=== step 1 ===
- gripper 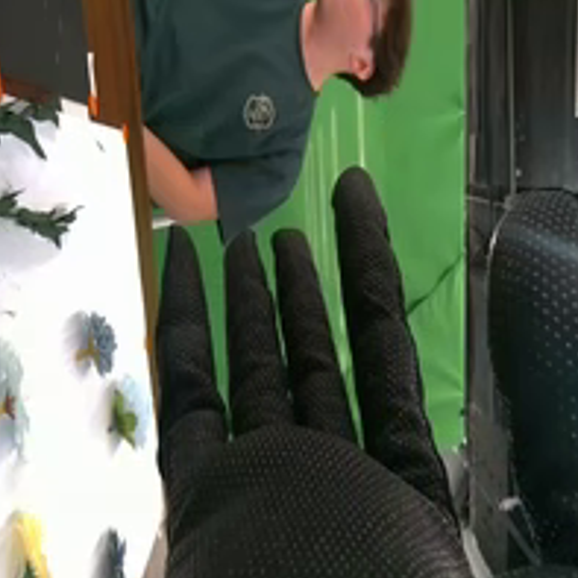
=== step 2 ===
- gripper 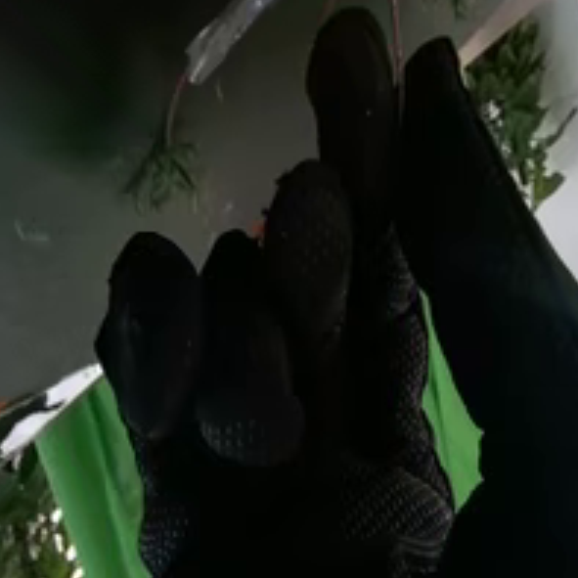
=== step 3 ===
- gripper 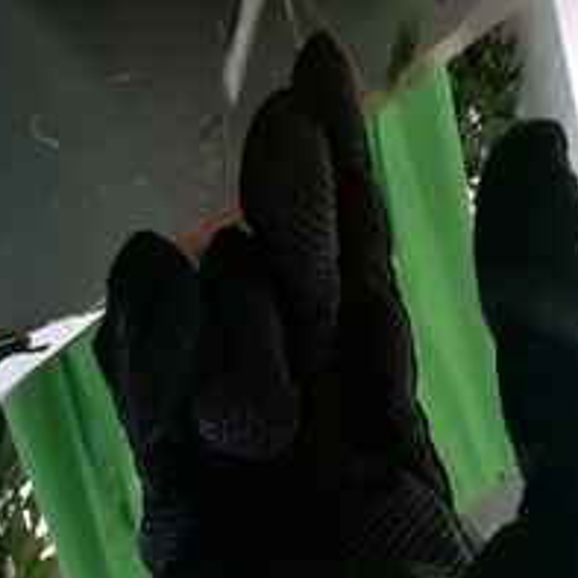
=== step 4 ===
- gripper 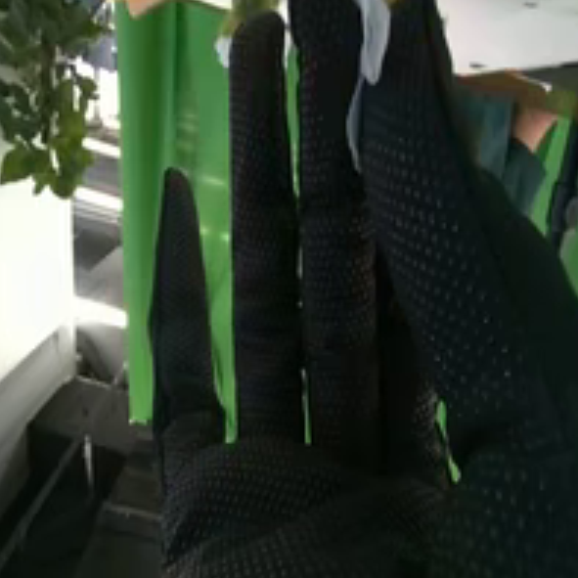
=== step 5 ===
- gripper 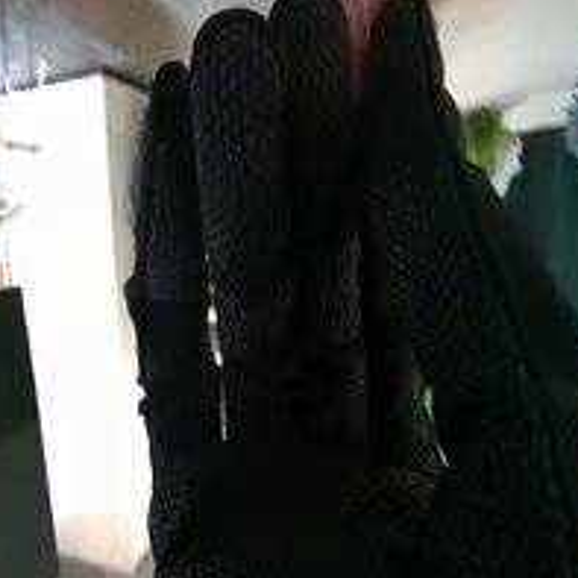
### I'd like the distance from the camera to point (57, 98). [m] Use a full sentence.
The depth of point (57, 98) is 2.635 m.

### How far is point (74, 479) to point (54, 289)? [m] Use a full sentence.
The direct distance between point (74, 479) and point (54, 289) works out to 0.917 m.

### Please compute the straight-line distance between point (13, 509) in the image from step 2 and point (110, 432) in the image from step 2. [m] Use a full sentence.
As the crow flies, point (13, 509) in the image from step 2 to point (110, 432) in the image from step 2 is 1.606 m.

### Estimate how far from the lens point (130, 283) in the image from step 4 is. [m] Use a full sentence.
Point (130, 283) in the image from step 4 sits 1.429 m from the camera.

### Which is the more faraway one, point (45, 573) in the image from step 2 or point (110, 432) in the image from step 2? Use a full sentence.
Given point (45, 573) in the image from step 2 and point (110, 432) in the image from step 2, the farther one from the lens is point (45, 573) in the image from step 2.

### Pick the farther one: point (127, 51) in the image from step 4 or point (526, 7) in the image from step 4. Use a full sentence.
In terms of distance to the camera, between point (127, 51) in the image from step 4 and point (526, 7) in the image from step 4 the larger belongs to point (127, 51) in the image from step 4.

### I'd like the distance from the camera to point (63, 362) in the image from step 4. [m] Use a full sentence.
The distance from the camera to point (63, 362) in the image from step 4 is 3.164 m.

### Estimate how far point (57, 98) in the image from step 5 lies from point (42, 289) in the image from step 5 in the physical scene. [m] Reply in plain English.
Straight-line distance, point (42, 289) in the image from step 5 to point (57, 98) in the image from step 5: 0.885 m.

